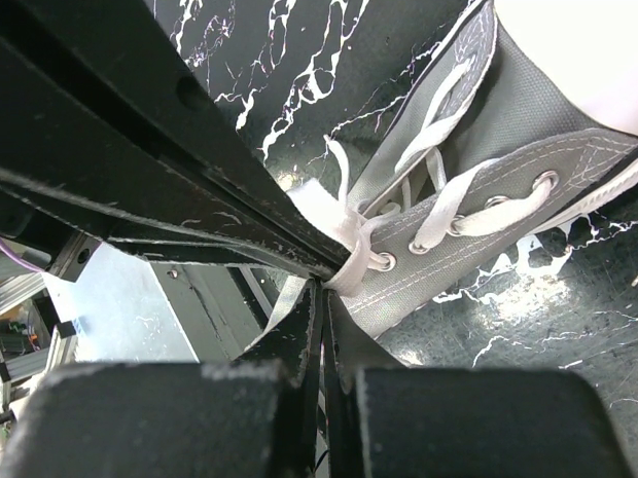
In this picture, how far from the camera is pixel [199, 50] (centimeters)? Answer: 32.3
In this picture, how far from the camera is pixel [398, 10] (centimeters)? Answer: 20.5
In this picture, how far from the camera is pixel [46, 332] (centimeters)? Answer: 266.0
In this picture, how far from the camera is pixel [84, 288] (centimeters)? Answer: 63.5
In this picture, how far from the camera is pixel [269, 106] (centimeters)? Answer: 28.2
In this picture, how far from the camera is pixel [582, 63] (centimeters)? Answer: 12.0
